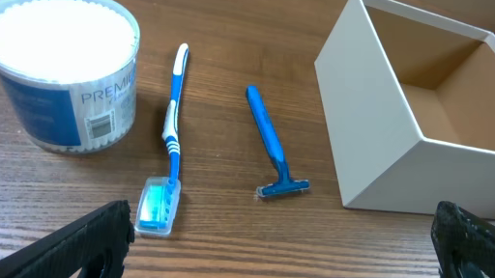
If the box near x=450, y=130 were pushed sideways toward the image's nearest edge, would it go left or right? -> Right
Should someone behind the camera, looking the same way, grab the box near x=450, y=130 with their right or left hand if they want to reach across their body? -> Left
